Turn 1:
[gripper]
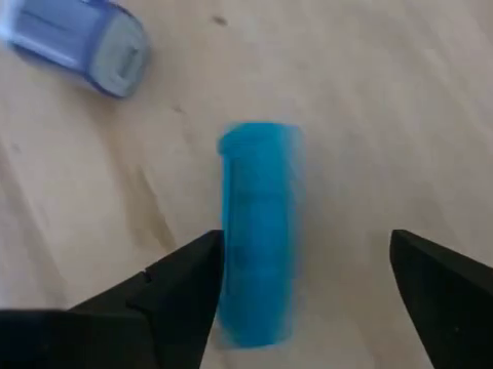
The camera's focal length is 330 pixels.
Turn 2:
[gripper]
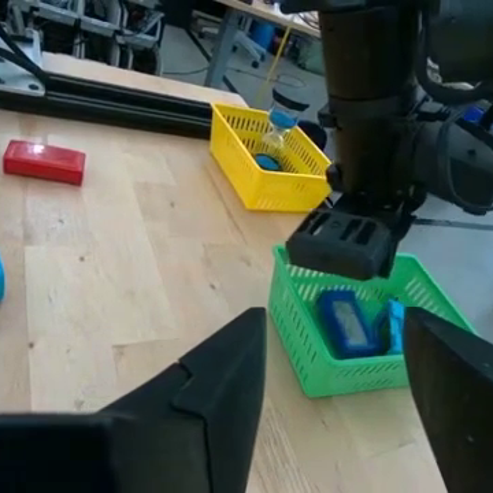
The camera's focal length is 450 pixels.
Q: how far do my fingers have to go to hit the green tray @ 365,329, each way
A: 2.0 inches to the right, 5.2 inches down, 8.7 inches forward.
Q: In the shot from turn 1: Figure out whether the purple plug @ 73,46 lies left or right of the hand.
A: Left.
